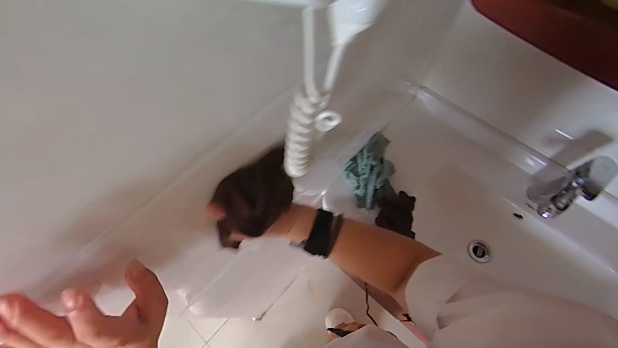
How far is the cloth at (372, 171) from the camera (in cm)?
71.5
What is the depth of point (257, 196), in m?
0.326
